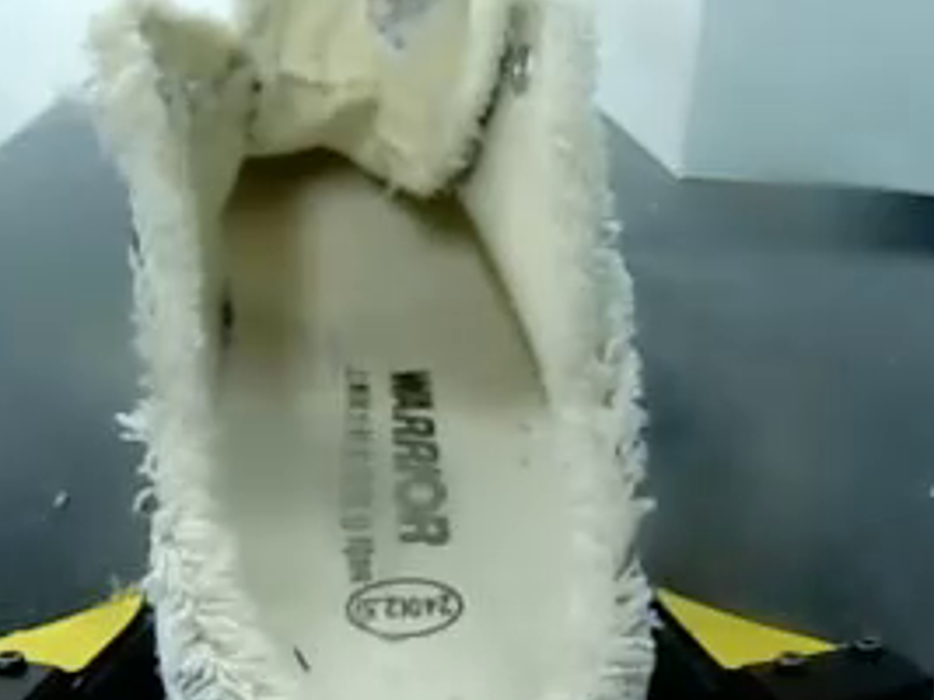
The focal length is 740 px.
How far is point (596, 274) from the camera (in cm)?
10.9
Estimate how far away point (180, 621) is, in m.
0.082
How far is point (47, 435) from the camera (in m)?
0.174
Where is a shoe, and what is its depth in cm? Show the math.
Position in the image: (372, 568)
Edges: (143, 397), (630, 341)
Size in the image = √((630 − 143)² + (397 − 341)²) = 490 px
Real size ≈ 7.0 cm
Distance = focal length × real size ÷ size in the image = 740 × 7.0 ÷ 490 = 10.6 cm
